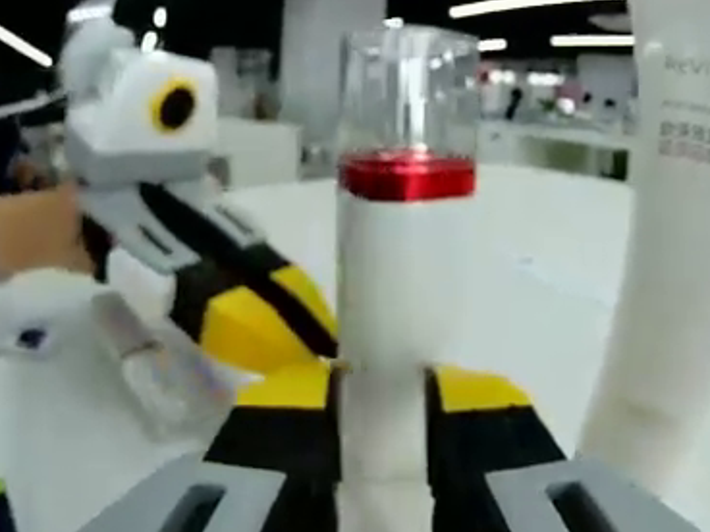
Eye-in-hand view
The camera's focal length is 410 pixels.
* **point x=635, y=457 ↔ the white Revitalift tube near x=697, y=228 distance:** 71 mm.
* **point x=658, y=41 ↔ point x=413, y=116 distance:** 71 mm.
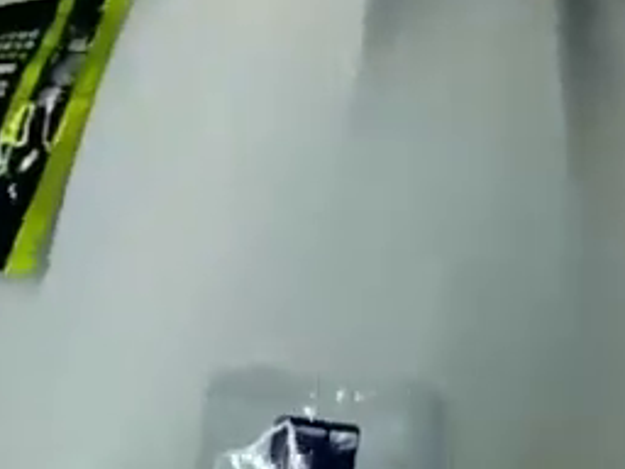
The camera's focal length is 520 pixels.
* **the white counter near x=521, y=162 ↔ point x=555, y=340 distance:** 54 mm.
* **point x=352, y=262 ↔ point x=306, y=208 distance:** 20 mm.
